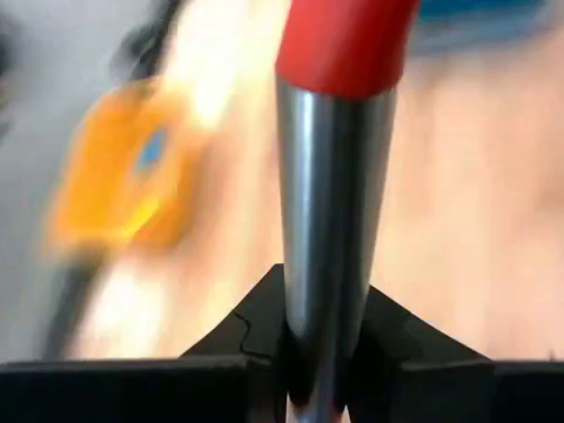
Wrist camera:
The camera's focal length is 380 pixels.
In this image, which is closer: the point at (x=488, y=93) or the red spoon near (x=336, y=176)? red spoon near (x=336, y=176)
Is the point at (x=163, y=32) or the point at (x=173, y=263) the nearer one? point at (x=173, y=263)
Check which of the point at (x=511, y=131) and the point at (x=47, y=311) is farther from the camera. point at (x=47, y=311)
Can you tell how far the point at (x=376, y=152) is from the camera, in centimetres? 5
Say whether the point at (x=244, y=207) is located less than 110 centimeters from the camera that shot this. True or false? true
